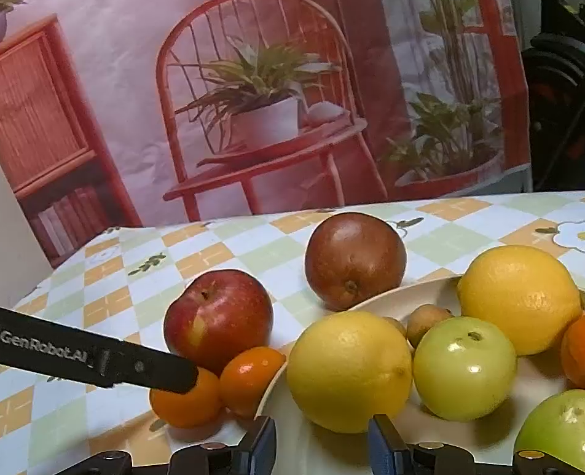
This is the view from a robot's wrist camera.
In the real scene, the point at (30, 142) and the point at (263, 243) are separated by 59.6 cm, point to point.
As the crow flies, the point at (455, 22) to the point at (102, 56) is 78.6 cm.
Relative to the camera, the point at (395, 199) sits at a depth of 108.1 cm.
